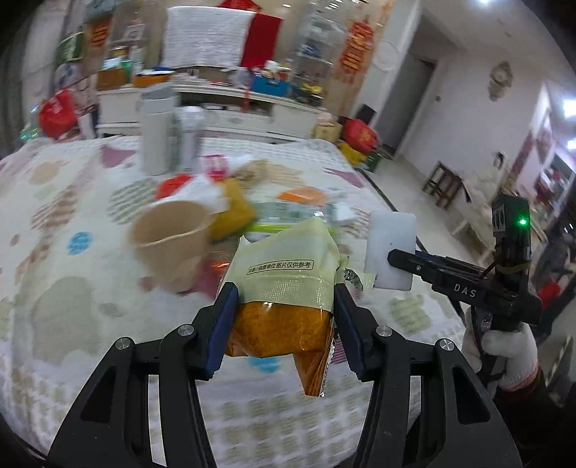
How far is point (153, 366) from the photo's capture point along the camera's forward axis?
0.198 ft

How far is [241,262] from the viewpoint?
135 mm

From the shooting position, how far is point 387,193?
1.977 metres

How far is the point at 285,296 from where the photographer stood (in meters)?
0.108

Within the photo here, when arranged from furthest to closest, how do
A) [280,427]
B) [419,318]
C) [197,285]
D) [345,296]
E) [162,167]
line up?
[162,167] → [419,318] → [197,285] → [280,427] → [345,296]

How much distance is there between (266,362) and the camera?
7.80 inches

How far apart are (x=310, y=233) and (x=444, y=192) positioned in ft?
9.654

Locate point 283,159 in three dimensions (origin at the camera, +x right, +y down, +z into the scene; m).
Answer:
(-0.012, -0.193, 0.557)

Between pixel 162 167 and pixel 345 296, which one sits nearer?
pixel 345 296

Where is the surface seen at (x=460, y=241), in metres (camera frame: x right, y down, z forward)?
(1.825, 0.078, 1.841)

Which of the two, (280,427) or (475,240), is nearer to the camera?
(280,427)

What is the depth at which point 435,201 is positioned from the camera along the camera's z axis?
7.934ft

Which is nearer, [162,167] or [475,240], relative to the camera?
[162,167]

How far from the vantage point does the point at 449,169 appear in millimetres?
2132

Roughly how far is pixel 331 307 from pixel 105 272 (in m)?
0.263

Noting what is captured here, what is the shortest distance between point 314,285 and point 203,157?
0.343 m

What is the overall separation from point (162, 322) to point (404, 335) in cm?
31.1

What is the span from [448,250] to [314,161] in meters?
1.727

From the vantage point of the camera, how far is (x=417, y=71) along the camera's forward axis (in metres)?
2.801

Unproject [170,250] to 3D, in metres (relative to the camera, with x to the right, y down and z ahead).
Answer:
(-0.107, 0.015, 0.183)

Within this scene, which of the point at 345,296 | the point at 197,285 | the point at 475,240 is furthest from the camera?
the point at 475,240

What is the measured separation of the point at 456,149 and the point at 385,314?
310.4cm

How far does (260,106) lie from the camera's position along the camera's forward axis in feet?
5.555
